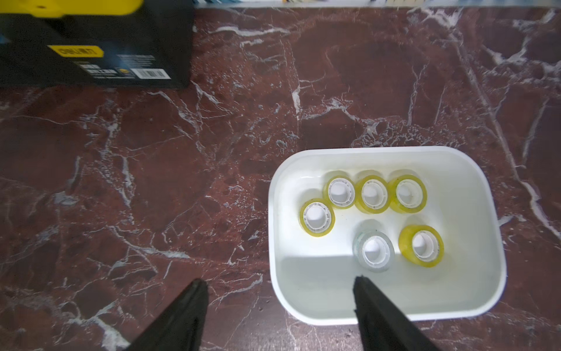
1. From the viewpoint of someone looking out from the camera, is the tape roll at (421, 245) on their right or left?
Right.
2. Scanning this image right to left, as in Arabic, would you reach the yellow roll at (413, 185) before or after the centre?
Before.
3. Which side of centre would the yellow roll at (413, 185) appear on in a copy of this photo wrongly mirrored left-to-right once, left or right?
Left.
